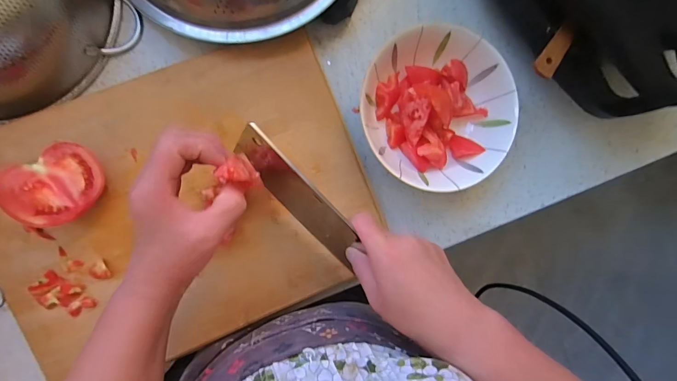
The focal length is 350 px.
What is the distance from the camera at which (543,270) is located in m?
1.348

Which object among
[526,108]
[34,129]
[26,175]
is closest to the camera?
[26,175]

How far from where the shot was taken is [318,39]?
0.415m

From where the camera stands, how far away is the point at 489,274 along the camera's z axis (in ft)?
4.689

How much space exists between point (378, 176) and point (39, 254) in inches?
14.65

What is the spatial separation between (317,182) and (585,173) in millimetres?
374

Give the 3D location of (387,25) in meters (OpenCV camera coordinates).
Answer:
(0.061, -0.202, 0.431)

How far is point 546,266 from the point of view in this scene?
1337mm

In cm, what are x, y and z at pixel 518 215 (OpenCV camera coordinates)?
(23.5, 3.2, 45.9)

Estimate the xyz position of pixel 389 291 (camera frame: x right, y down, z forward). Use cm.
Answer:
(4.1, 8.1, 28.3)

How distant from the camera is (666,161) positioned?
4.833 feet

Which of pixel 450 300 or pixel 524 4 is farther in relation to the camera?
pixel 524 4

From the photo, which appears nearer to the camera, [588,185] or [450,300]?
[450,300]

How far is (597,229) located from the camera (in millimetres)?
1705

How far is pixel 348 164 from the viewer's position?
0.401 metres

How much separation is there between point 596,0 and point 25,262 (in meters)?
0.645

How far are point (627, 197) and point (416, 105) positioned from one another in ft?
5.540

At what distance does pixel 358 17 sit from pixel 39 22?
32.5 cm

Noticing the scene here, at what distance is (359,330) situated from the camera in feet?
1.063

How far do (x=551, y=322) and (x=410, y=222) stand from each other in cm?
123.2

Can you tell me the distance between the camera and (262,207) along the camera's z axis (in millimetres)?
390

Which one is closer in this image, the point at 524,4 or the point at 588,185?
the point at 524,4

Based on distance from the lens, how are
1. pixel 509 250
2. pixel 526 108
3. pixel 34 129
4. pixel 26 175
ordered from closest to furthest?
pixel 26 175 < pixel 34 129 < pixel 526 108 < pixel 509 250
